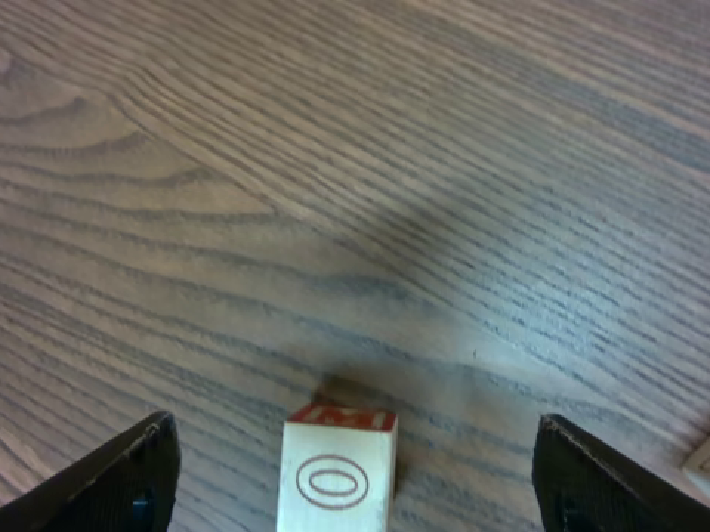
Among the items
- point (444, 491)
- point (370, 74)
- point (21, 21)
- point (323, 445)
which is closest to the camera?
point (323, 445)

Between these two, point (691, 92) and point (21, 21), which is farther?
point (21, 21)

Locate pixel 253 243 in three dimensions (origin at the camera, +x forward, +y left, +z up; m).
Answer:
(0.171, 0.036, 0.008)

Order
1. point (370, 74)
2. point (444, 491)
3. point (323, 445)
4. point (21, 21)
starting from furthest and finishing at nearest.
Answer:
point (21, 21) > point (370, 74) > point (444, 491) > point (323, 445)

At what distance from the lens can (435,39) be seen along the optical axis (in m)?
0.173

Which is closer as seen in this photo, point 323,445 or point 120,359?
point 323,445

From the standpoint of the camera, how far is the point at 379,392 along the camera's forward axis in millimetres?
159

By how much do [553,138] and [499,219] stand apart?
1.33 inches

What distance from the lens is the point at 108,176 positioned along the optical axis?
18.2 cm

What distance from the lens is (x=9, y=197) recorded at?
18.7 centimetres

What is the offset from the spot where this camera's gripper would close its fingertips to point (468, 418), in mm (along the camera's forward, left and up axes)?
(60, -37, -15)

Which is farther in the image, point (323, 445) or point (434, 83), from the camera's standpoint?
point (434, 83)

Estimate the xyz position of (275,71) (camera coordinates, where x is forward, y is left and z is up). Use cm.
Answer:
(17.9, 3.0, 7.3)

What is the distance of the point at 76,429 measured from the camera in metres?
0.171

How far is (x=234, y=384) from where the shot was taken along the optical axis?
16.6 cm

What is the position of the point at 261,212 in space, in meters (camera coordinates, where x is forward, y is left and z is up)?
(0.173, 0.034, 0.019)

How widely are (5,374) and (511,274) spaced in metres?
0.187

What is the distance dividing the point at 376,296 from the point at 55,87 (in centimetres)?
15.5

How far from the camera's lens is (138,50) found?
0.618ft

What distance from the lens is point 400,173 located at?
0.551 feet

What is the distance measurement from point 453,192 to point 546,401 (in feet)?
0.244

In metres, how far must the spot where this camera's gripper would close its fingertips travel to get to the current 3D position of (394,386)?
0.065

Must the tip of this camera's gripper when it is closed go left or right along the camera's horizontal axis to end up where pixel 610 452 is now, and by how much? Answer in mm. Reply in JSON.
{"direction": "right", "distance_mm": 40}

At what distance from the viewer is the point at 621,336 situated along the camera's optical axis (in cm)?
15.2

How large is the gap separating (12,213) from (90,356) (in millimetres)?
67

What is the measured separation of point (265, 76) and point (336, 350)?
105 mm

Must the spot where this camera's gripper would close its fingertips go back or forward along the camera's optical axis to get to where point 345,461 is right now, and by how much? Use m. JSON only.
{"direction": "forward", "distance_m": 0.033}
